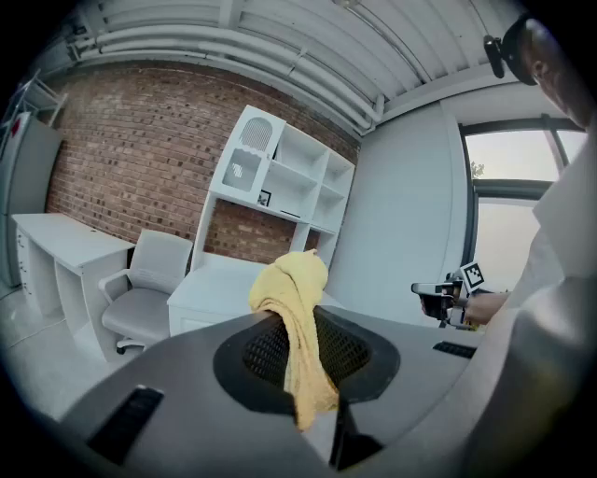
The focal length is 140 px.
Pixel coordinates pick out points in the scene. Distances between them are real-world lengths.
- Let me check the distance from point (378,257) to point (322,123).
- 156.7 centimetres.
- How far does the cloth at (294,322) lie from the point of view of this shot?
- 9.3 centimetres.
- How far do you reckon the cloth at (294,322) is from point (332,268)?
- 157.7 centimetres.
